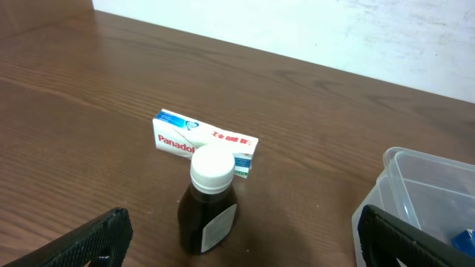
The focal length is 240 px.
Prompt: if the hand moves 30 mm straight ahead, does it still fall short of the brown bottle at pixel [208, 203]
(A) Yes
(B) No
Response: A

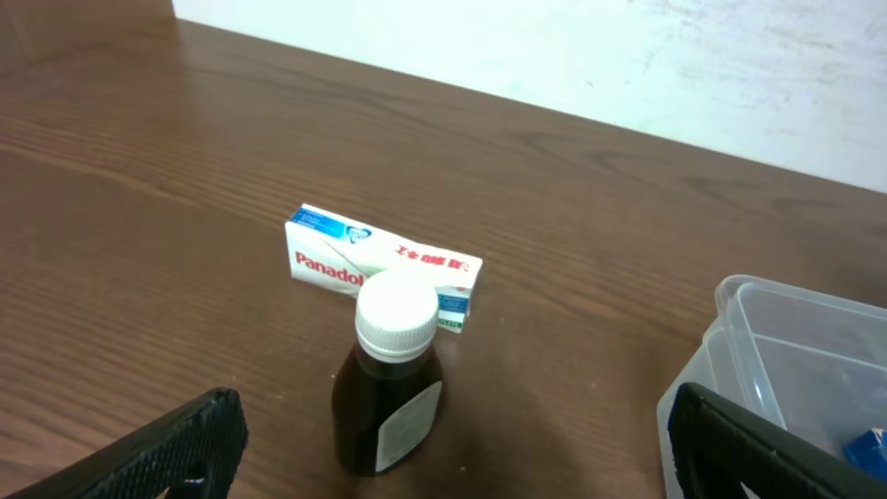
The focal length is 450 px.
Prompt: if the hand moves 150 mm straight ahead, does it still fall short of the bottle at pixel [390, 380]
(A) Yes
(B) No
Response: B

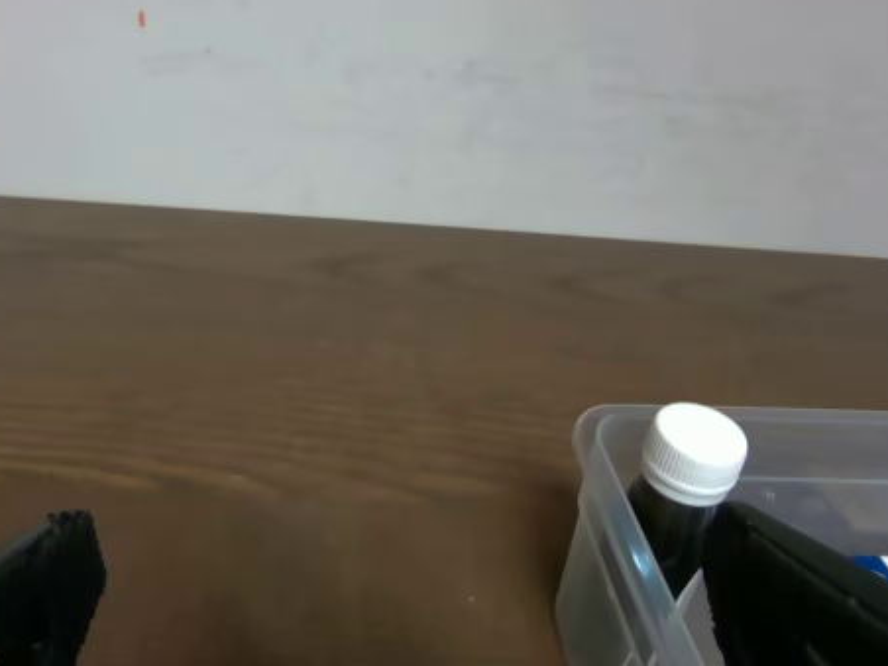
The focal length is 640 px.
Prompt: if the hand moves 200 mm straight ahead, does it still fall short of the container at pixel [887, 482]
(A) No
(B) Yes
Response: A

